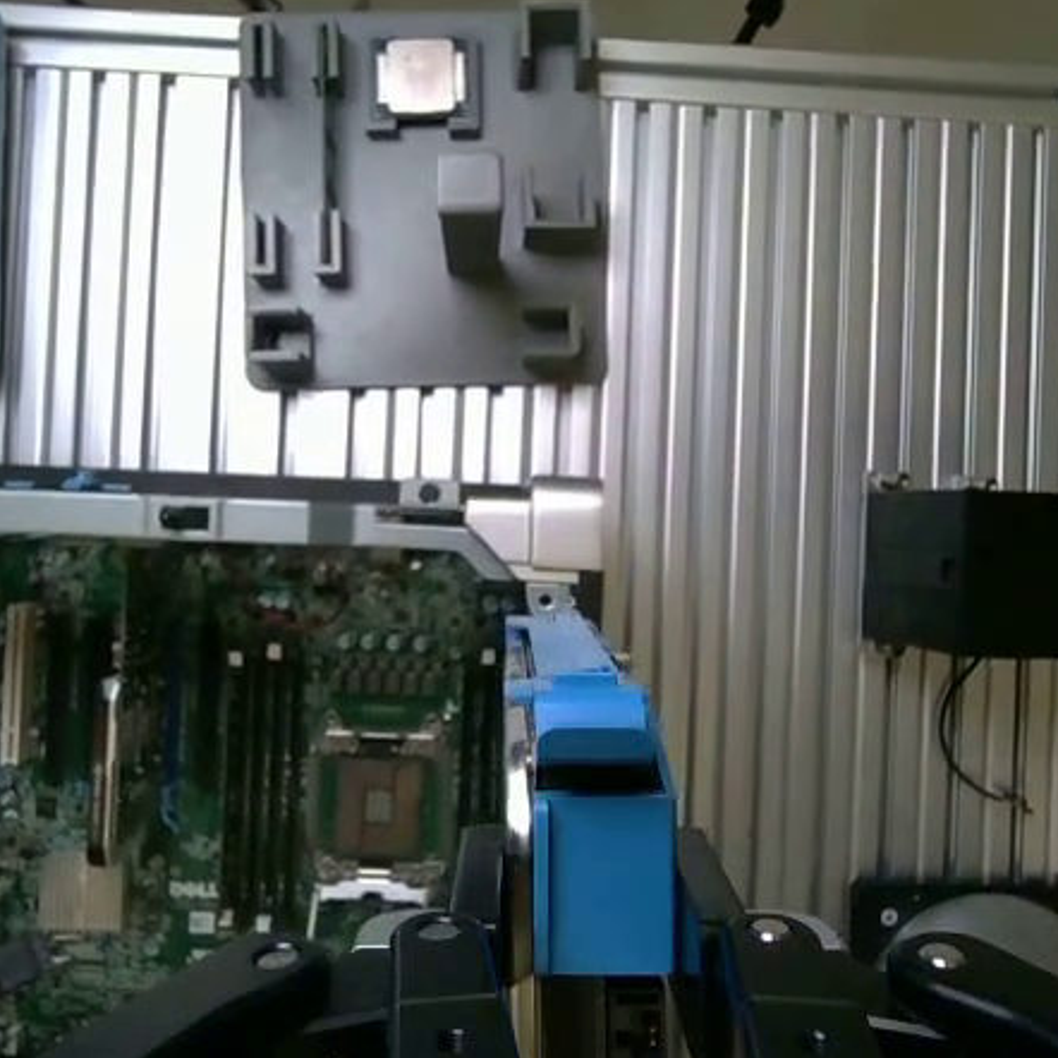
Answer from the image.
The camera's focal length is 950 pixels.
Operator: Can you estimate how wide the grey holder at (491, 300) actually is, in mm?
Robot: 203 mm
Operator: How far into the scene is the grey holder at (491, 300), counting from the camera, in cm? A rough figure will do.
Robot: Looks like 54 cm.
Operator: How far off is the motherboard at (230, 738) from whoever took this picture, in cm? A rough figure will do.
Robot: The motherboard at (230, 738) sits about 52 cm away.
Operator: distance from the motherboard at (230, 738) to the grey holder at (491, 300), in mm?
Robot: I'd say 287 mm.
